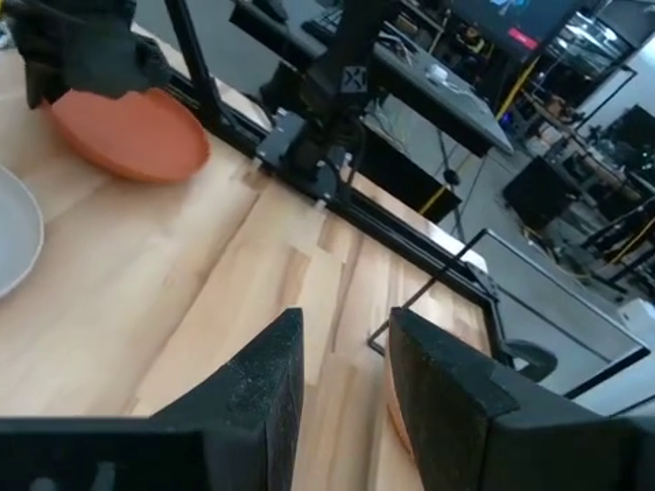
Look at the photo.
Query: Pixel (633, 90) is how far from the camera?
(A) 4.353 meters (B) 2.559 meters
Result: A
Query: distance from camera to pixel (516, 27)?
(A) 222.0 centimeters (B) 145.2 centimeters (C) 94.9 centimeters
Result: C
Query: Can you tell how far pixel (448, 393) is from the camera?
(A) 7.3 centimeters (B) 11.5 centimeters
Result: A
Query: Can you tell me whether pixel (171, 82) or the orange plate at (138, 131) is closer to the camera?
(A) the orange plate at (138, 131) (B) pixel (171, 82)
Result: A
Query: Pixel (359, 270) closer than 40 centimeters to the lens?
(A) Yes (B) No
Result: B
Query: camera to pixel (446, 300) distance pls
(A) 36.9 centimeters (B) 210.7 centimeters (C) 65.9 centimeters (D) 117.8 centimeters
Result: C
